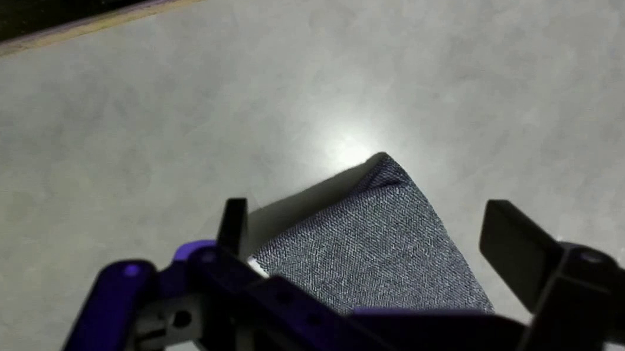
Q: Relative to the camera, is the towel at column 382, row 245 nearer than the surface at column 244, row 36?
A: No.
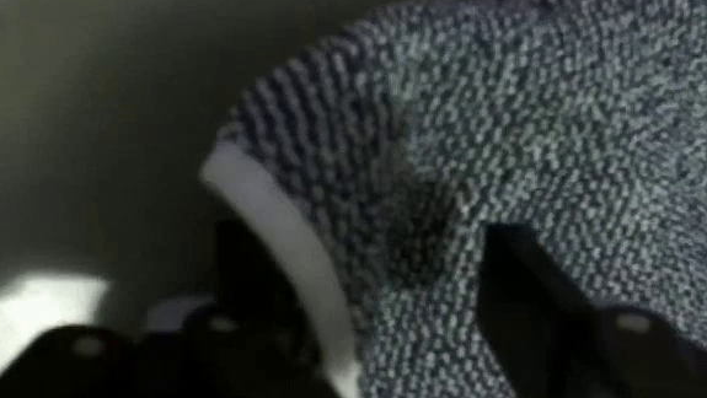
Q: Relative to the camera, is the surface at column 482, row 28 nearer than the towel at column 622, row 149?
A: Yes.
